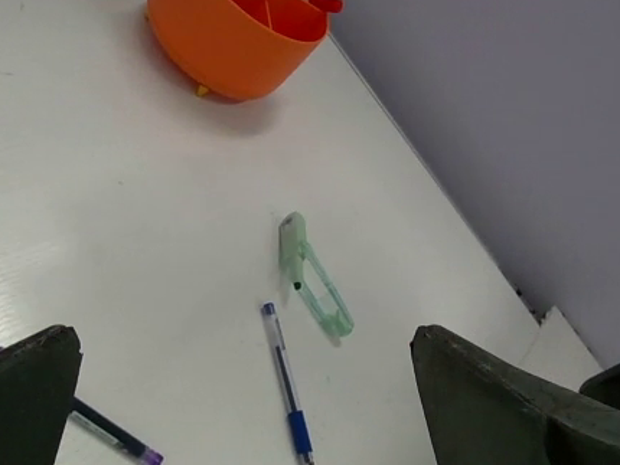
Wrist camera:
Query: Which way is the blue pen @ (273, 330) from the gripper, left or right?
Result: right
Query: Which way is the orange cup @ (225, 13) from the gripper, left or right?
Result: left
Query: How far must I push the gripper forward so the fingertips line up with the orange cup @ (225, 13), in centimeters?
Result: Something like 35.2 centimeters.
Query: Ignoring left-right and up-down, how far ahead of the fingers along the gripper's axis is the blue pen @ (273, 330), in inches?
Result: About 6.0 inches along the axis.
